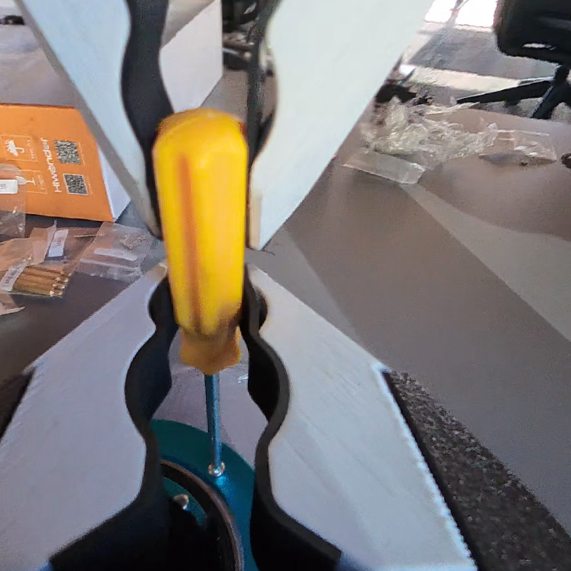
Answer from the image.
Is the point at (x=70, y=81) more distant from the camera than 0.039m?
Yes
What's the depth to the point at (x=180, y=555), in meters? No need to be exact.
0.17m
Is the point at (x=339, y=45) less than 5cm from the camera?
No
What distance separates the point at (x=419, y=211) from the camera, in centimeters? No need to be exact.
42cm
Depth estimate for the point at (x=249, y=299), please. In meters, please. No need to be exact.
0.12m
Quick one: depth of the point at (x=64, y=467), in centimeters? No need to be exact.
7cm
